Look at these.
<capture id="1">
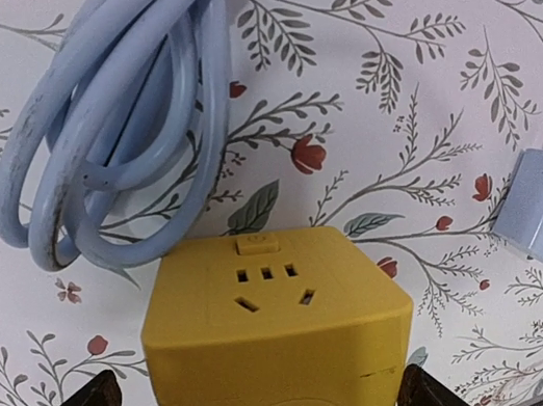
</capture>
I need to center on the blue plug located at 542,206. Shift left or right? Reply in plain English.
Right, judging by the image.

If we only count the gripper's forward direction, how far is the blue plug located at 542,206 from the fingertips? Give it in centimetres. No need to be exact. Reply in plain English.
Around 4 centimetres to go.

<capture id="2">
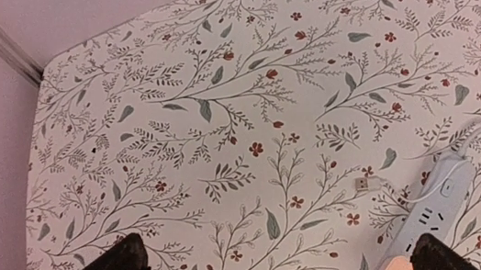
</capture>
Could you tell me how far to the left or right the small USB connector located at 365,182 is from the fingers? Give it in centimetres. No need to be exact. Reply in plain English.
Around 9 centimetres to the right.

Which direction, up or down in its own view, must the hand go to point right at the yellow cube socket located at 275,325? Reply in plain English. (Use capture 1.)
That's a move up.

